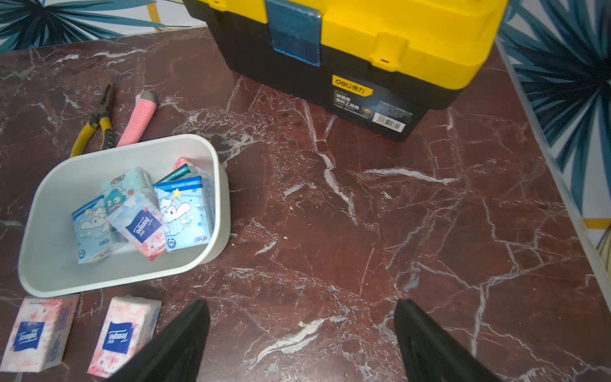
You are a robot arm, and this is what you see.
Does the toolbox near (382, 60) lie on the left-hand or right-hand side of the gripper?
To bring the tool in line with the toolbox near (382, 60), nudge it right.
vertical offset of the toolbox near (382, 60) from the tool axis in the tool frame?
The up/down move of the end effector in its own frame that lines it up with the toolbox near (382, 60) is 0.098 m up.
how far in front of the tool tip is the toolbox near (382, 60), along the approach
The fingertips would come level with the toolbox near (382, 60) after a forward move of 0.176 m.
